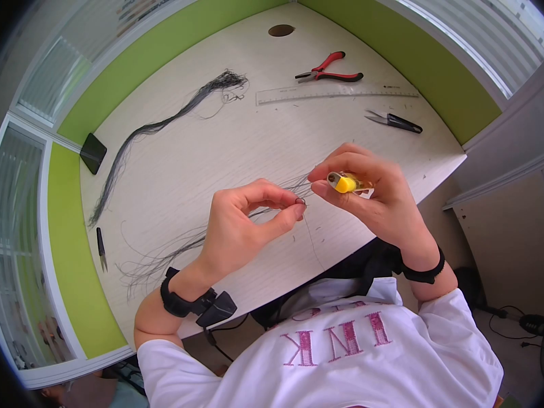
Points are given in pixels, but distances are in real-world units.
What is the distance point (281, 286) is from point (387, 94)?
1.199ft

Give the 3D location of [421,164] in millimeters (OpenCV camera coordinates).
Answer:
(236, -63, 266)

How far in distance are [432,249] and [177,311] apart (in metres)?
0.306

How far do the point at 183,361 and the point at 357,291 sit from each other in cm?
32.6

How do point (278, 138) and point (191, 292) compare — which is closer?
point (191, 292)

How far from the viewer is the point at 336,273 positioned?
1.445 ft

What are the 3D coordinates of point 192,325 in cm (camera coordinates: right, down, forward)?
(-13.7, 20.4, 29.1)

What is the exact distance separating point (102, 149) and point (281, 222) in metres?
0.523

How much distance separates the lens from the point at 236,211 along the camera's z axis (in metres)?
0.186

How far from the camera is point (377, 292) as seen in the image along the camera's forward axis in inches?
14.31

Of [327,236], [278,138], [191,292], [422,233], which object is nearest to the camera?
[422,233]

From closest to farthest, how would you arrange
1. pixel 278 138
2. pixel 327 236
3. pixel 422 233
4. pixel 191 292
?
pixel 422 233, pixel 191 292, pixel 327 236, pixel 278 138

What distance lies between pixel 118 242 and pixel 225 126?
0.319 m

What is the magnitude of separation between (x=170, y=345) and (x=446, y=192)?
134.6cm

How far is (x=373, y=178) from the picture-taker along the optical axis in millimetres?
164

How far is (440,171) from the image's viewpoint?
259 millimetres

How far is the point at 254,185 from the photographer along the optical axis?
194 mm

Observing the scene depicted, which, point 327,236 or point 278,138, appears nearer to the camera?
point 327,236

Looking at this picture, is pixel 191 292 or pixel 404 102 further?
pixel 404 102

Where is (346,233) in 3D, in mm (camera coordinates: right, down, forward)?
(103, 42, 274)

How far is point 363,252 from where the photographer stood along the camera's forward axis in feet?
1.441

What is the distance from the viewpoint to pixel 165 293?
0.215 metres

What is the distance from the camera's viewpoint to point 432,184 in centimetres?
25.9
